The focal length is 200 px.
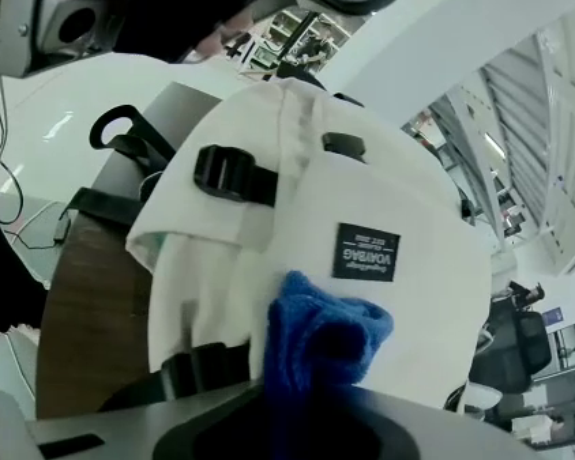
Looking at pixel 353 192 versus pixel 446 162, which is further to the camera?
pixel 446 162

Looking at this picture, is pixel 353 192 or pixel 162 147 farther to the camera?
pixel 162 147

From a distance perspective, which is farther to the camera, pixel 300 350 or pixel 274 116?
pixel 274 116

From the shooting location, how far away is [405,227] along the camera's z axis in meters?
0.12

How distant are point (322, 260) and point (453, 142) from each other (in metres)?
1.66

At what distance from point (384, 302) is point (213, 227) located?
11.2 cm

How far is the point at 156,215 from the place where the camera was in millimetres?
112

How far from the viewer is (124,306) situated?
12.9 centimetres

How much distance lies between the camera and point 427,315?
12.2 cm

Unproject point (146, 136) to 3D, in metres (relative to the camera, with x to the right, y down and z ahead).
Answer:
(-0.157, -0.112, 0.208)

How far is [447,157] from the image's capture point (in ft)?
18.07

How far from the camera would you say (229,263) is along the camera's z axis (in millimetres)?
115

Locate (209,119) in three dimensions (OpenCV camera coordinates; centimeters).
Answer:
(-5.7, -8.4, 14.6)

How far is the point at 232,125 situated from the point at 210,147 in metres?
0.04

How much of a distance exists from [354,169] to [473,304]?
0.17m

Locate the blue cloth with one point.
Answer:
[320,336]

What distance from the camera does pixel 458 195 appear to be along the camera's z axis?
196mm

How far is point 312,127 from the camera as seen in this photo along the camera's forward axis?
0.516 ft
